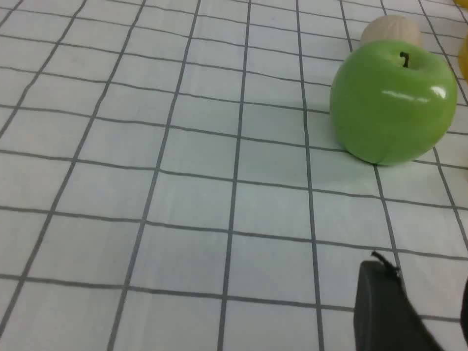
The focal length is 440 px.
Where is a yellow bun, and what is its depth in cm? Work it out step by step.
Pixel: (394, 27)
Edges: (364, 29), (419, 31)
Apparent size = sqrt((419 - 364)^2 + (31 - 29)^2) = 55 px
Physical size: about 4.7 cm
Depth = focal length * physical size / apparent size = 440 * 4.7 / 55 = 37.6 cm
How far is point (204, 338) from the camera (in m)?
0.21
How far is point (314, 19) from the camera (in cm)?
44.0
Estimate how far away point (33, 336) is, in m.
0.20
